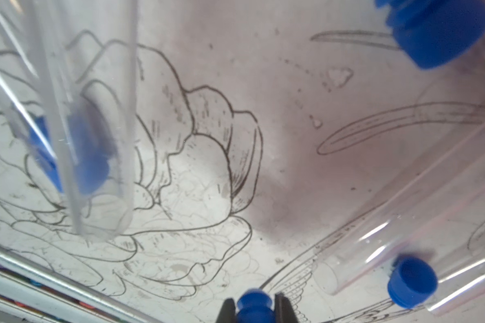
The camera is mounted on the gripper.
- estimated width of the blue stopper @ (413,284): 2 centimetres
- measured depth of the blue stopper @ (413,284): 11 centimetres
